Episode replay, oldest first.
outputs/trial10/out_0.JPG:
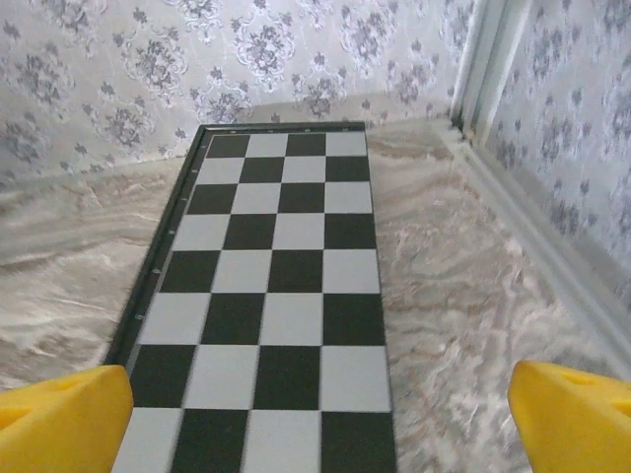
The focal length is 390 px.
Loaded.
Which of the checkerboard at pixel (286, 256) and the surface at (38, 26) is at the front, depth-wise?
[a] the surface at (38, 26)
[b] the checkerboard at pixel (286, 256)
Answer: [b]
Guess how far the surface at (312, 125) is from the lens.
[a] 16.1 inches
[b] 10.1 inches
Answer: [a]
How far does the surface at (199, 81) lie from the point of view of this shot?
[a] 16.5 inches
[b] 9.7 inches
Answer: [a]
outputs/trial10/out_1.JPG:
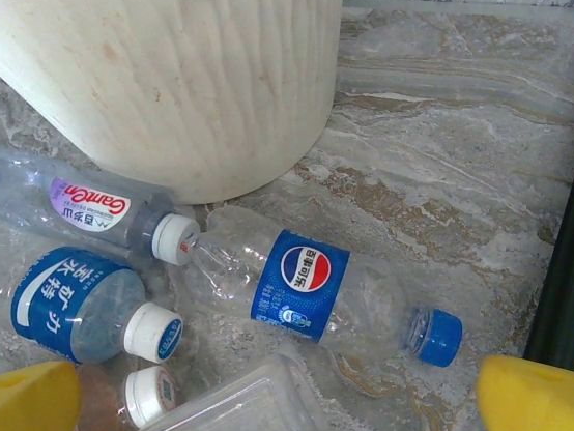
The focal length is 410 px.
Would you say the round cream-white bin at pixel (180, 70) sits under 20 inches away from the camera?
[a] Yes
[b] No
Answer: [a]
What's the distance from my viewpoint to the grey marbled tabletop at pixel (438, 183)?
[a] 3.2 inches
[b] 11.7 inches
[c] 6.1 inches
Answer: [b]
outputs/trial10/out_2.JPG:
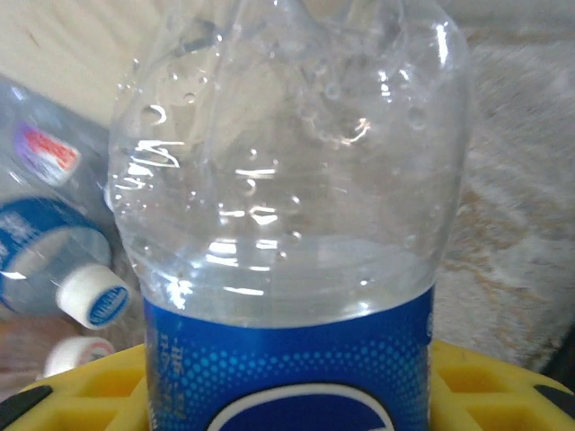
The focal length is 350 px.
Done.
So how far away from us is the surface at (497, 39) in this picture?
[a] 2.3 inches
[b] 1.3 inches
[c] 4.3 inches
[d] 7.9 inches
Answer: [d]
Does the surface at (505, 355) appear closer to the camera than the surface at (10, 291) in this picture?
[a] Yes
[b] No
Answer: [a]
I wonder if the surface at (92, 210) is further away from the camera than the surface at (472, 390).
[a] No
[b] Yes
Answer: [b]
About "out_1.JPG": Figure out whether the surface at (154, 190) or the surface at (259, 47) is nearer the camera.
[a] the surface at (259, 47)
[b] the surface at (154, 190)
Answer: [a]
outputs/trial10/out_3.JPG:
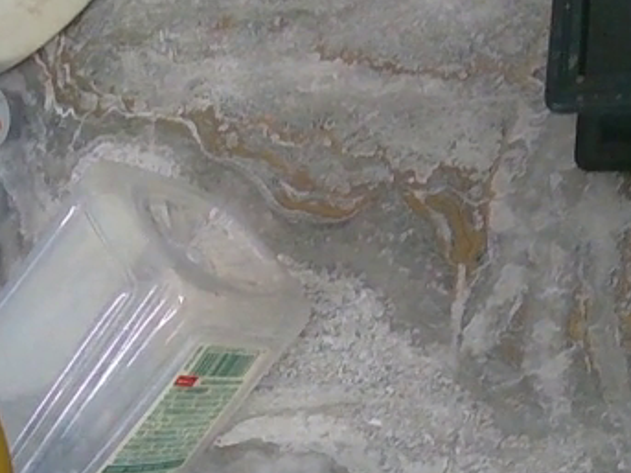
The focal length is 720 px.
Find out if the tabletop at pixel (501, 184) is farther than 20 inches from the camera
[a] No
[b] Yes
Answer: [a]
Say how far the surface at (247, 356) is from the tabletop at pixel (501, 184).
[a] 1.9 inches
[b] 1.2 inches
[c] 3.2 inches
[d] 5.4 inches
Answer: [c]
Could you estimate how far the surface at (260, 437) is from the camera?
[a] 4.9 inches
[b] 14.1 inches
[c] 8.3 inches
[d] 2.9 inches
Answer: [c]
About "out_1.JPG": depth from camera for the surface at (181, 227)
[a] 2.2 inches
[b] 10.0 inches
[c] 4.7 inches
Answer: [b]
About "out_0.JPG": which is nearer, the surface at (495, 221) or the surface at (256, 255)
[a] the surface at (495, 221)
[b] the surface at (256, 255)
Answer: [b]
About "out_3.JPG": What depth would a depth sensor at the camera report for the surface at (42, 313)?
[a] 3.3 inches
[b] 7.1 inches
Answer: [b]
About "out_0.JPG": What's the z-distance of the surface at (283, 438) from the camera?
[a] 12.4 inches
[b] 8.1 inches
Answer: [b]
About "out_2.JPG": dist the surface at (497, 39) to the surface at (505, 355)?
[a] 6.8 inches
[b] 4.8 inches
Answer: [a]
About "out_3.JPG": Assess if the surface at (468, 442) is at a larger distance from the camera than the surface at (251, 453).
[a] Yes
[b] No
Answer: [b]
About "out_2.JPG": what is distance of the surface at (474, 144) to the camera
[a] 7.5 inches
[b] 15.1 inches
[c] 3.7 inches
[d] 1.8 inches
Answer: [a]
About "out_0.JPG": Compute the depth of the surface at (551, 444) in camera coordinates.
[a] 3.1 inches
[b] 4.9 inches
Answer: [a]
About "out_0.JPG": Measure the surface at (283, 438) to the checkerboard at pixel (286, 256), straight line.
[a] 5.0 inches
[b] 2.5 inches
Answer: [a]
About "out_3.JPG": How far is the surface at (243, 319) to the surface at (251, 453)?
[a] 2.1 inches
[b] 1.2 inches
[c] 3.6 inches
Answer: [a]
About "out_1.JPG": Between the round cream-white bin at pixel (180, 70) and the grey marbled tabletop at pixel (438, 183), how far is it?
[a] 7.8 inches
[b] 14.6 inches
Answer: [a]
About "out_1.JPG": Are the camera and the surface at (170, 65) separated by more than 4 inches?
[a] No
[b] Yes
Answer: [b]
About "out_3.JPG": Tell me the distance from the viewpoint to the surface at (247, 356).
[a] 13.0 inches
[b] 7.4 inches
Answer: [b]
